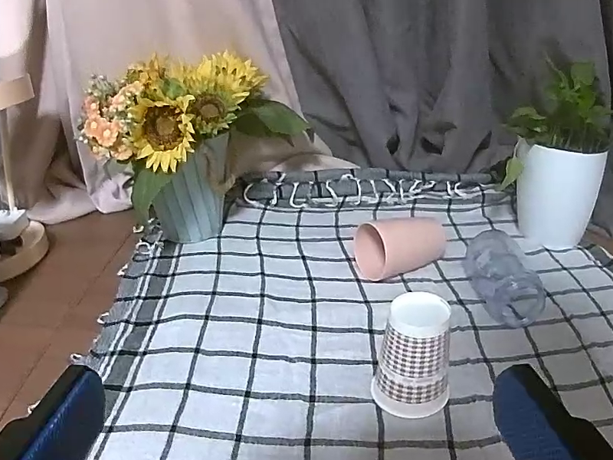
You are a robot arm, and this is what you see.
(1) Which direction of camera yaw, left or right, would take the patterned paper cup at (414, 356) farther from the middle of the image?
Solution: left
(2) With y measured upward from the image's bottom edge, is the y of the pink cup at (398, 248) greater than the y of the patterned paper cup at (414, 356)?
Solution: yes
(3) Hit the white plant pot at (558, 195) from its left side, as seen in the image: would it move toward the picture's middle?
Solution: no
